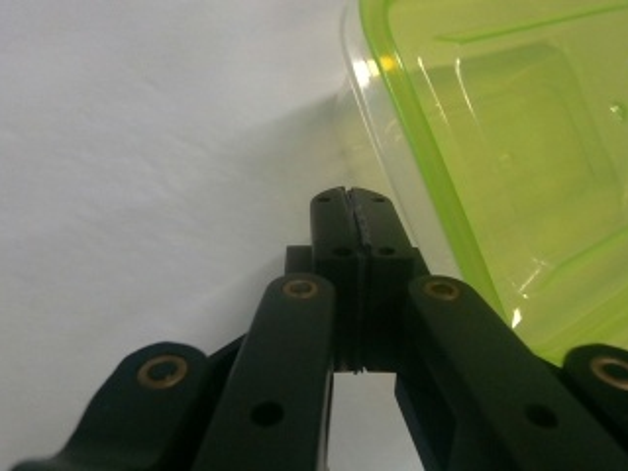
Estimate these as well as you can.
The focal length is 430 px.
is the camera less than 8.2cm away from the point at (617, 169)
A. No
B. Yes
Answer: A. No
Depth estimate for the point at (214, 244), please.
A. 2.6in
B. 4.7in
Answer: B. 4.7in
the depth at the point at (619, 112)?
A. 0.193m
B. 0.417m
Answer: A. 0.193m
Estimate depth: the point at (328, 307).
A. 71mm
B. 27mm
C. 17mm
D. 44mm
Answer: A. 71mm
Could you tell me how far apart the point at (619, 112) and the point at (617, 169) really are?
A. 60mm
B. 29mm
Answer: B. 29mm
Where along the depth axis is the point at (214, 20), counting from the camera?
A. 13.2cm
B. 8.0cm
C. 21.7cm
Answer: A. 13.2cm
